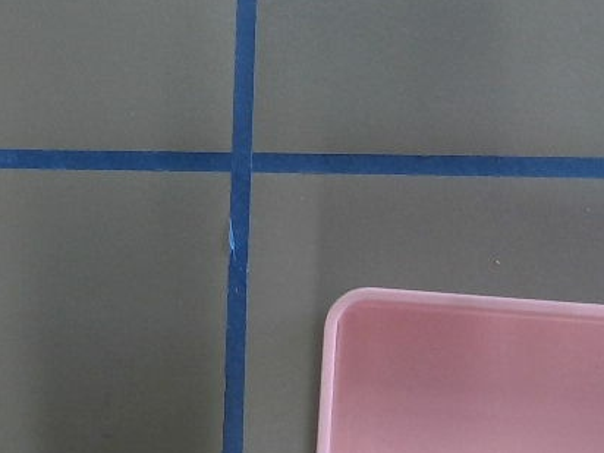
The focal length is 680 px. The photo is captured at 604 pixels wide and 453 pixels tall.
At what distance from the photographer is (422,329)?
0.334m

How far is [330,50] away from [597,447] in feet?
0.760

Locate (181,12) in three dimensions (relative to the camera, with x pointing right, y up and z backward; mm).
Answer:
(-62, 109, -344)

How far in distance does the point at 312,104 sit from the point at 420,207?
0.074 m

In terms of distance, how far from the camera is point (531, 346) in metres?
0.334

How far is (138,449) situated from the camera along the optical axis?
334mm

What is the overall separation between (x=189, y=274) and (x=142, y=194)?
4.8 cm

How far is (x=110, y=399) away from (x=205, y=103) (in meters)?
0.157

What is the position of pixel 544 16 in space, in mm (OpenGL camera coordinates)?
(119, 104, -346)

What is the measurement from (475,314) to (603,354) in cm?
6.3

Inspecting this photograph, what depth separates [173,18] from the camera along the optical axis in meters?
0.344

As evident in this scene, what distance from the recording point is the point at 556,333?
0.335m

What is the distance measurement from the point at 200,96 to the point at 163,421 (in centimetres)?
16.5

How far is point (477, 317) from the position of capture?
0.335 m

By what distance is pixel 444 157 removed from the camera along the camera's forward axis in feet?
1.122

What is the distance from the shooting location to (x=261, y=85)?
343 millimetres

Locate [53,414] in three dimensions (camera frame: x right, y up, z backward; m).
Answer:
(-0.126, -0.095, -0.334)

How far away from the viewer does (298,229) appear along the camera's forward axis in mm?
340
